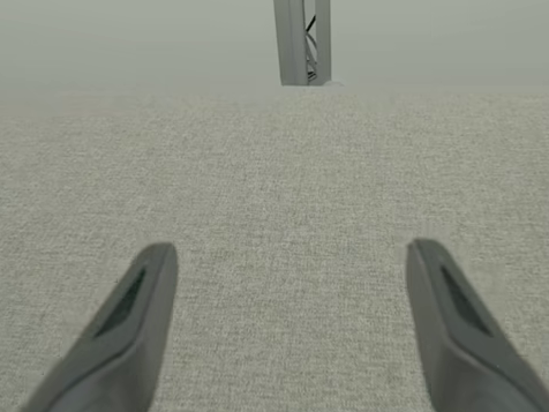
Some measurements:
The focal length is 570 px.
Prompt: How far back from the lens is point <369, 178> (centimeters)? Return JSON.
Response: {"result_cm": 29.8}

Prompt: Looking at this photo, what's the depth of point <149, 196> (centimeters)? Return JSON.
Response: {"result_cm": 29.5}

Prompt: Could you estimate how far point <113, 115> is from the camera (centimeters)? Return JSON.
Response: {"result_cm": 38.7}

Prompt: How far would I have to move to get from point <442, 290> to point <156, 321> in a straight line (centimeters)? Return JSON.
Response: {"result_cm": 4.7}

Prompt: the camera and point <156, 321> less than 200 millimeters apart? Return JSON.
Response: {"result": true}

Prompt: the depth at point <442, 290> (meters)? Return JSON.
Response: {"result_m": 0.093}

